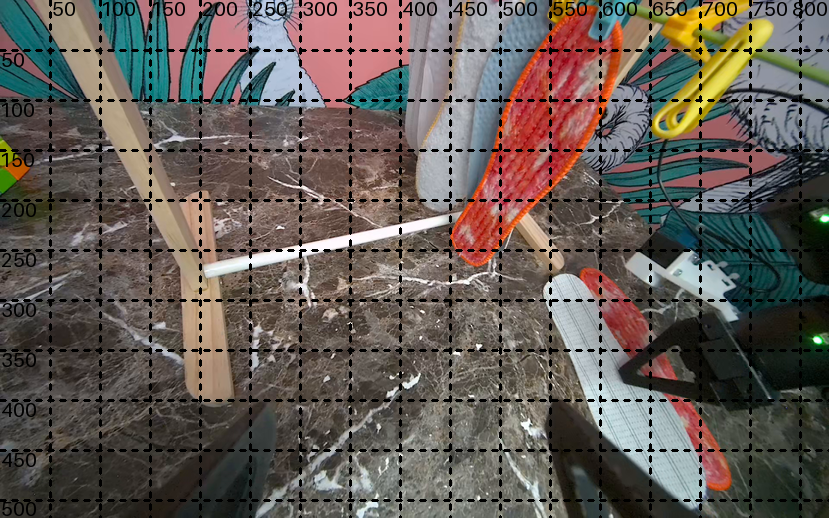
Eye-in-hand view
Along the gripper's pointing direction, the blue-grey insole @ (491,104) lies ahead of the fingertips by 10 in.
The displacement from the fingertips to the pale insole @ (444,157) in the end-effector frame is 2 in to the right, 1 in up and 12 in forward.
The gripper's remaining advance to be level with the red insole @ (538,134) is 8 in.
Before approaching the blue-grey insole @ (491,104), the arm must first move 3 in to the right and 3 in up.
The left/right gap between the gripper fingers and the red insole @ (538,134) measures 4 in to the right.
